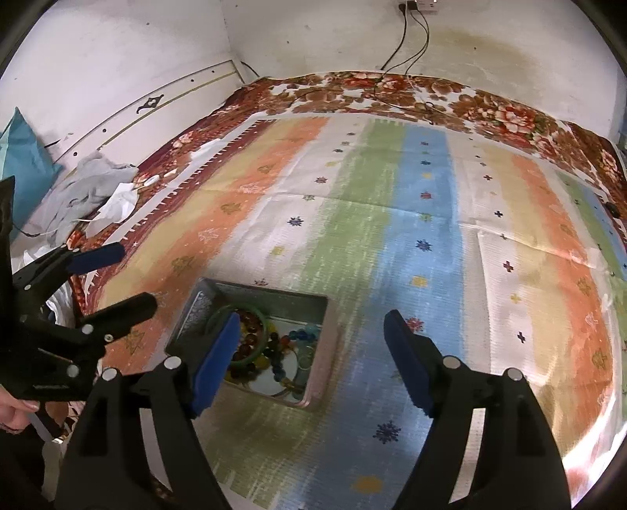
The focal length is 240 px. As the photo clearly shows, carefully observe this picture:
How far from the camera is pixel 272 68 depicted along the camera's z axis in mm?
1015

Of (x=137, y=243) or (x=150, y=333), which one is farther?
(x=137, y=243)

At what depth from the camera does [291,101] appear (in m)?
0.821

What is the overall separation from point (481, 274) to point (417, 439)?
21.8cm

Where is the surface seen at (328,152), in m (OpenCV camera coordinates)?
(0.033, -0.228, 0.508)

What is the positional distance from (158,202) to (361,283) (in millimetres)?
490

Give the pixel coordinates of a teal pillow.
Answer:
(20,157)

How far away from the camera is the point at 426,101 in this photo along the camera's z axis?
0.702 meters

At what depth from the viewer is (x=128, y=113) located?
0.623 metres

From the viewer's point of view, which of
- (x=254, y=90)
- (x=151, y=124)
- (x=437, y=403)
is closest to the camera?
(x=437, y=403)

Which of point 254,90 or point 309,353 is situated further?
point 254,90

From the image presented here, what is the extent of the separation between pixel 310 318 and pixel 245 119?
803 millimetres

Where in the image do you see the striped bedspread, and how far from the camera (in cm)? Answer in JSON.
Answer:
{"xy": [392, 220], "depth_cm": 34.7}

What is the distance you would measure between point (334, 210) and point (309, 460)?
1.108 ft

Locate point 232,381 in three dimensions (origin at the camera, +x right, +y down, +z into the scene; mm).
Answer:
(-84, 133, 216)

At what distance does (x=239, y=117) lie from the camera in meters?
0.784

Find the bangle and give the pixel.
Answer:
[259, 314]

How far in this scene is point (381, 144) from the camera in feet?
1.682

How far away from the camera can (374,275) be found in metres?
0.291

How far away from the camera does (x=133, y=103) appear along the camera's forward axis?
2.056 ft
